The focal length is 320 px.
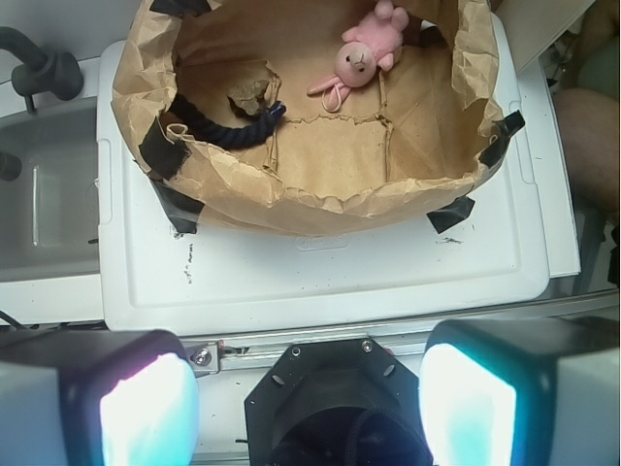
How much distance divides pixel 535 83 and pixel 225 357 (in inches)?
15.61

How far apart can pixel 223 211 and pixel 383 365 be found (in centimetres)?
17.4

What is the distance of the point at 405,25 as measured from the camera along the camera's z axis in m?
0.253

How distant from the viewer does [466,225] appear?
0.940ft

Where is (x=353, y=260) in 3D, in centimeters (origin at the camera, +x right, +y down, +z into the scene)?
(5.2, 2.0, 28.6)

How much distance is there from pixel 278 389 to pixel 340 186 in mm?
179

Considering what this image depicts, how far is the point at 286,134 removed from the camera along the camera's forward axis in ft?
0.964

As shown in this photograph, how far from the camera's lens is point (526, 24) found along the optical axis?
0.859 feet

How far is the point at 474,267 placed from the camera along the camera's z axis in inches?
11.15

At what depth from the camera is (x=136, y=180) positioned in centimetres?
29.8

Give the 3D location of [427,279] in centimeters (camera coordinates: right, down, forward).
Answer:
(11.8, 3.7, 28.3)

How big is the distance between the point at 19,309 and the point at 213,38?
0.329 metres

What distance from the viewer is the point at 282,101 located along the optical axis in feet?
0.975

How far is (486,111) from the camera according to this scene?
0.189m

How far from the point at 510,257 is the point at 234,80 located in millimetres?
304

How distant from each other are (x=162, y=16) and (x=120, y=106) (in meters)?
0.064

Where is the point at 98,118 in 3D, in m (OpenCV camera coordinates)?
(-0.197, -0.119, 0.308)

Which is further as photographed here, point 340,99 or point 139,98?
point 340,99

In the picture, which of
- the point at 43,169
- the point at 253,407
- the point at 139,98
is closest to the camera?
the point at 139,98

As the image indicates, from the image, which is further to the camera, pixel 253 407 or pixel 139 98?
pixel 253 407

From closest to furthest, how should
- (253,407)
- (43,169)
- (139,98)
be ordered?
(139,98), (253,407), (43,169)

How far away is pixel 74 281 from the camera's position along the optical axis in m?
0.304
